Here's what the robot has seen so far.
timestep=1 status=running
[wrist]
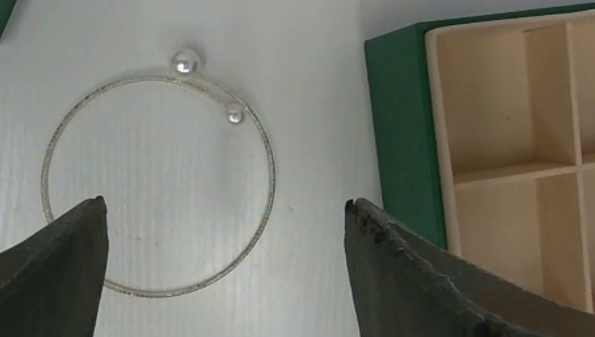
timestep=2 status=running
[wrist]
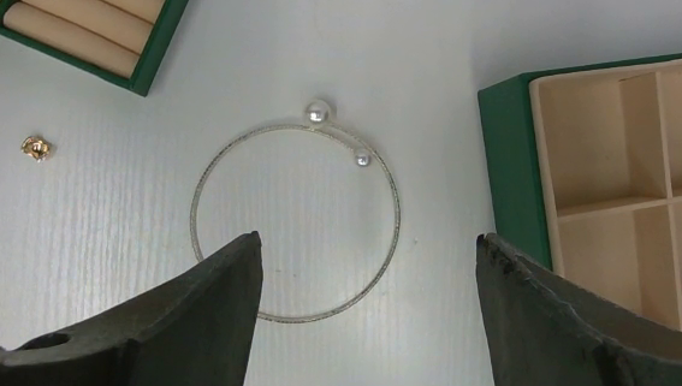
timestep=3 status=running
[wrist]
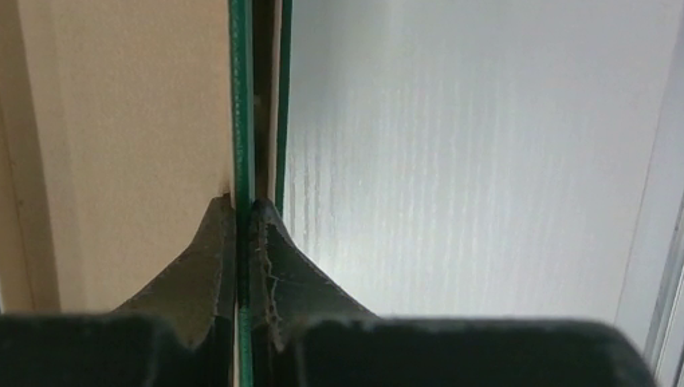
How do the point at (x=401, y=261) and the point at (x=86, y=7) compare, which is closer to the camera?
The point at (x=86, y=7) is closer to the camera.
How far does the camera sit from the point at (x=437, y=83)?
230 millimetres or so.
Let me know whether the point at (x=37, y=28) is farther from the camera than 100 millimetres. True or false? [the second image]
True.
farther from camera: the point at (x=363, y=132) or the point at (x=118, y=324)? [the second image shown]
That would be the point at (x=363, y=132).
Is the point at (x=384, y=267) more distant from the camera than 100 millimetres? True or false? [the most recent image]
True.
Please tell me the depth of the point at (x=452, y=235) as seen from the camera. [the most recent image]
The camera is 256 millimetres from the point at (x=452, y=235).
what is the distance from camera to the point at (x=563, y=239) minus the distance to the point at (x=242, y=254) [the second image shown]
Estimated 169 millimetres.
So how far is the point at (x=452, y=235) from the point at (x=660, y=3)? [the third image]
117 millimetres
